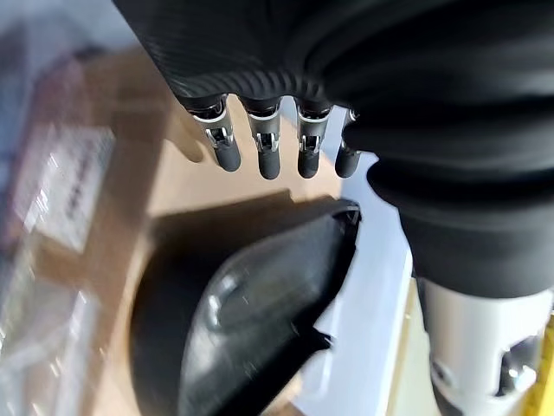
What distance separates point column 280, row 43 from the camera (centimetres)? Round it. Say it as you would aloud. six centimetres
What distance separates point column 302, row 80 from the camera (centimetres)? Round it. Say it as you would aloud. eight centimetres
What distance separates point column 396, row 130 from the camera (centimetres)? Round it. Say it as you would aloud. five centimetres
